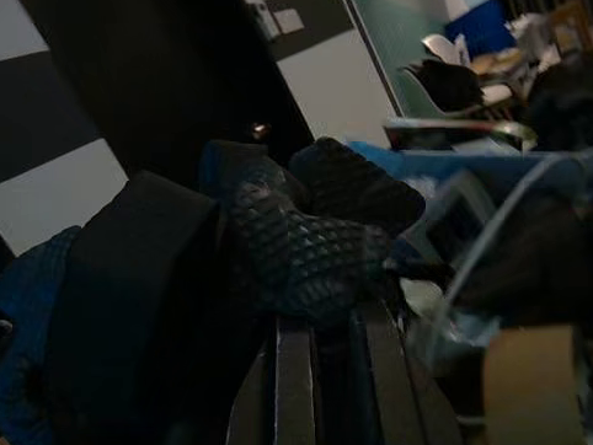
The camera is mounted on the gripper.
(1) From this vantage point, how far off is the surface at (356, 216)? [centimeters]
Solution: Roughly 12.4cm
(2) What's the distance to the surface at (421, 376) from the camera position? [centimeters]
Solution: Roughly 7.7cm
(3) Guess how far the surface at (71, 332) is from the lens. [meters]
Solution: Roughly 0.092m
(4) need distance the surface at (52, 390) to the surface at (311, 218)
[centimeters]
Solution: Roughly 6.0cm
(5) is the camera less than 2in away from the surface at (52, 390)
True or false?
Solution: False
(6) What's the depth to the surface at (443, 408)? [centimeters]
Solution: Roughly 7.3cm
